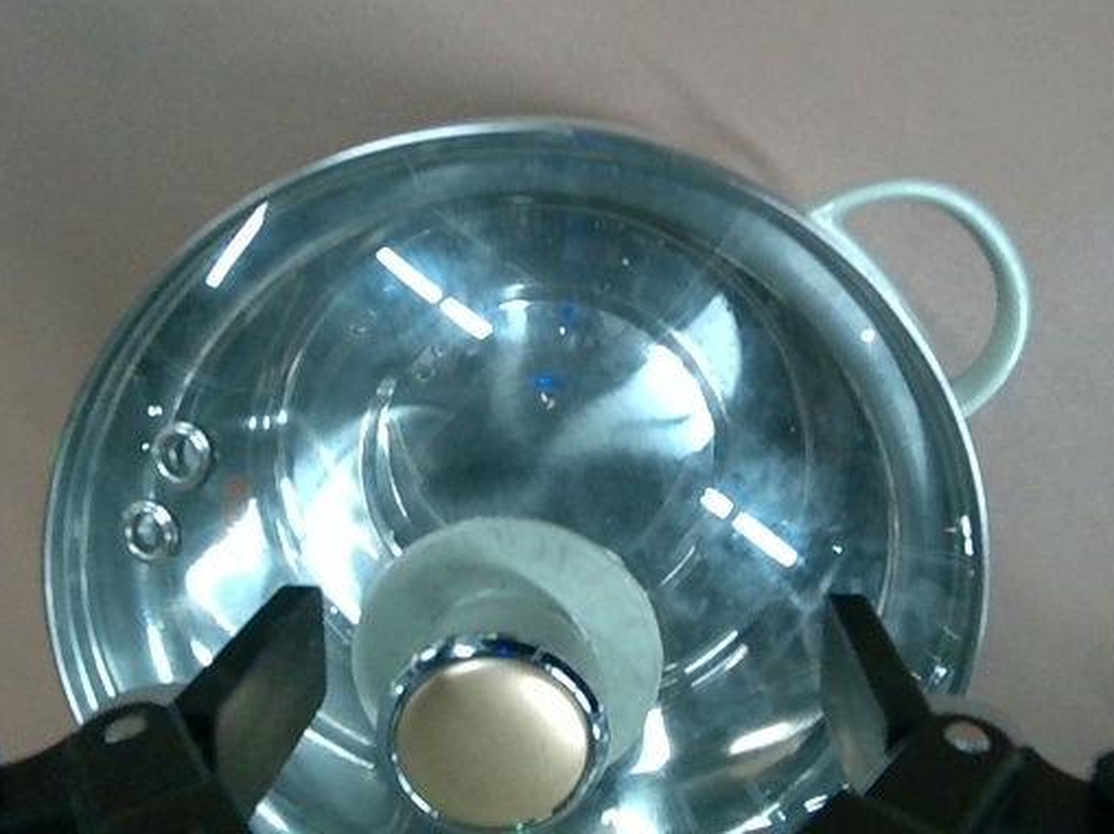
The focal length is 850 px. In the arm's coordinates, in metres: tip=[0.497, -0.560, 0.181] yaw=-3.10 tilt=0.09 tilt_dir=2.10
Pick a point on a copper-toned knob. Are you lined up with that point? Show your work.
Copper-toned knob: pixel (493, 740)
Where the gripper would land: (575, 617)
Error right in the picture ≈ -0.017 m
Error up in the picture ≈ -0.018 m
Picture right, in the arm's axes = (cos(yaw), sin(yaw)) = (cos(-3.10), sin(-3.10)) = (-0.999, -0.042)
Picture up, in the arm's axes = (-sin(yaw), cos(yaw)) = (0.042, -0.999)
Move = error right × picture right + error up × picture up = -0.017 × (-0.999, -0.042) + (-0.018) × (0.042, -0.999) = (0.016, 0.019) m
Target = tip + move = (0.497, -0.560) + (0.016, 0.019) = (0.513, -0.541) m
Length of the move = √(0.016² + 0.019²) = 0.025 m
Lined up (within 0.02 m)? 0.025 ≥ 0.02, so no
